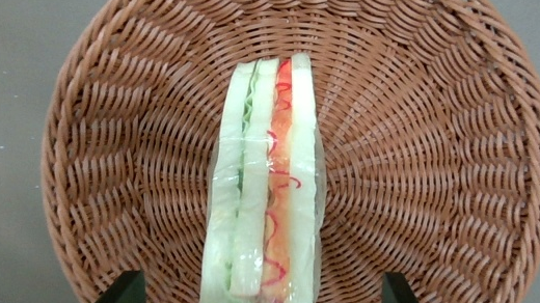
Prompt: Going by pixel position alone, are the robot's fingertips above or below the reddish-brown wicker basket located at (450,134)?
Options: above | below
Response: below

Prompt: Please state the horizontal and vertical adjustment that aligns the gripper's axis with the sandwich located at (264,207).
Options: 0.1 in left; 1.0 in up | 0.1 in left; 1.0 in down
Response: 0.1 in left; 1.0 in up

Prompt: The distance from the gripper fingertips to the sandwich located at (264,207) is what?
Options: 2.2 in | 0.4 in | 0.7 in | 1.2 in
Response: 1.2 in

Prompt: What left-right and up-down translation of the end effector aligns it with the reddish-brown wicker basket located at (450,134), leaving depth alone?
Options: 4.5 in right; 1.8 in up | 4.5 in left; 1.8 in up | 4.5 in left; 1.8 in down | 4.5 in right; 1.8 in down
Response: 4.5 in right; 1.8 in up

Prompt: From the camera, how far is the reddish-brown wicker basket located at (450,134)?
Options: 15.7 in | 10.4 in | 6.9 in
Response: 10.4 in

